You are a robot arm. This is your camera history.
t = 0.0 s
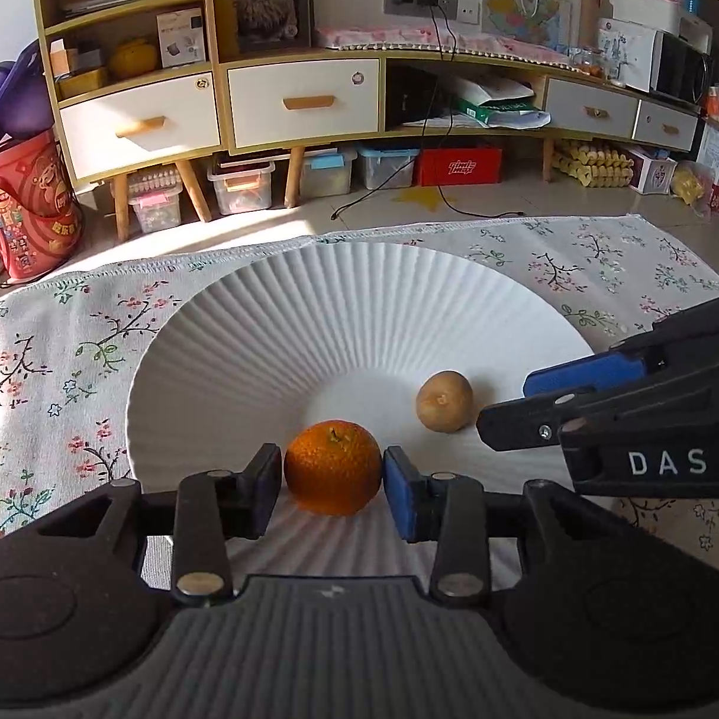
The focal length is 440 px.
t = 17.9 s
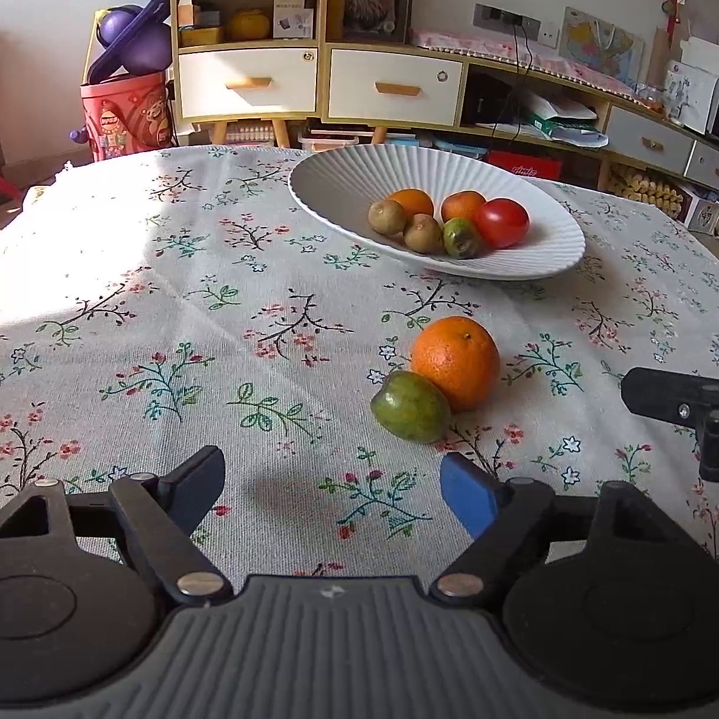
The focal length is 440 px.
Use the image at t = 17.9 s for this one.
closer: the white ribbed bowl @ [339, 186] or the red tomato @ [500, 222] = The red tomato.
